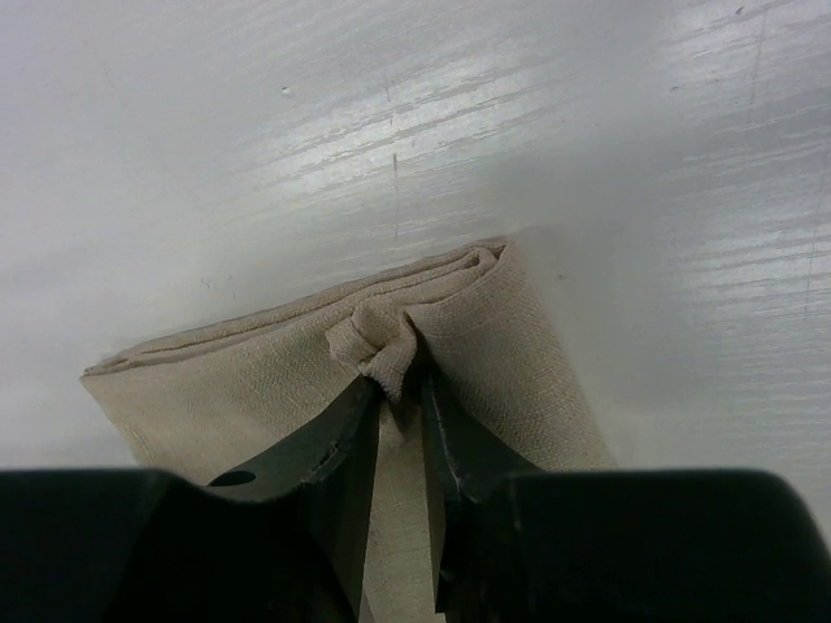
Question: Estimate the straight-line distance from the gripper tips to the plain beige-tan cloth napkin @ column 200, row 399. Use millimetres. Just the number.
Answer: 77

